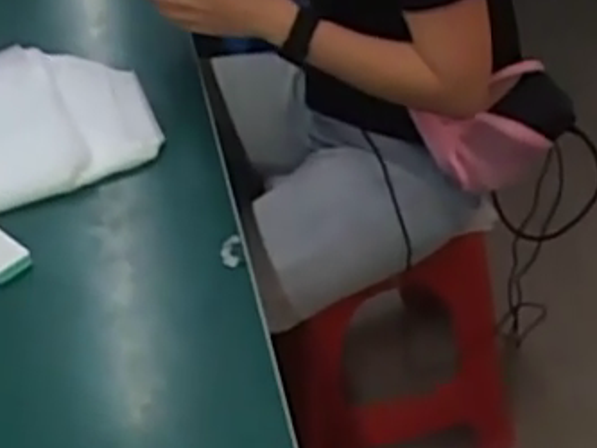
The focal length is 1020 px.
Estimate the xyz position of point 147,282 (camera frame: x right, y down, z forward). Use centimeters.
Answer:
(-14.2, 5.5, 95.9)

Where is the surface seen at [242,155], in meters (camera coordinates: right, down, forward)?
(-0.076, -0.094, 1.391)

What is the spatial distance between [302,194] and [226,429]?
0.398m

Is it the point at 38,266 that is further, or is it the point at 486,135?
the point at 486,135

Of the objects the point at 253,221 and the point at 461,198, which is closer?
the point at 253,221

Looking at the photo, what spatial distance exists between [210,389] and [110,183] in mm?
289

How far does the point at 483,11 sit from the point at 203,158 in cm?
33.4

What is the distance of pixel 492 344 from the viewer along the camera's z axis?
159.2 cm

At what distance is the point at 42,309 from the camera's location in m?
0.952

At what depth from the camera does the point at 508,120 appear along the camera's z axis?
3.950ft

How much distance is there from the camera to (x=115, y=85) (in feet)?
3.847

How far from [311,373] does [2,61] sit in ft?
2.085

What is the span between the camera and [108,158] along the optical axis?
1.087 metres

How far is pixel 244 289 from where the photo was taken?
956 mm

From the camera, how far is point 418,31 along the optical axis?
1.061m

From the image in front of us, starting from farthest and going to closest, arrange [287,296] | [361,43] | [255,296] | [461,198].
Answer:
[461,198]
[287,296]
[361,43]
[255,296]

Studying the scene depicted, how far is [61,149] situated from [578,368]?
0.956 metres

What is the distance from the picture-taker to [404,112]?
116.5 centimetres

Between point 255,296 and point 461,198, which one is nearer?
point 255,296

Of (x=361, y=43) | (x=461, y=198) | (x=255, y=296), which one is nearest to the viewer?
(x=255, y=296)

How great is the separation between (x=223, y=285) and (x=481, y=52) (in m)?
0.395

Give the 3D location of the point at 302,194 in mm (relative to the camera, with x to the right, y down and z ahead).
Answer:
(4, -34, 1184)

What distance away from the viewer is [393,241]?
1.219 meters
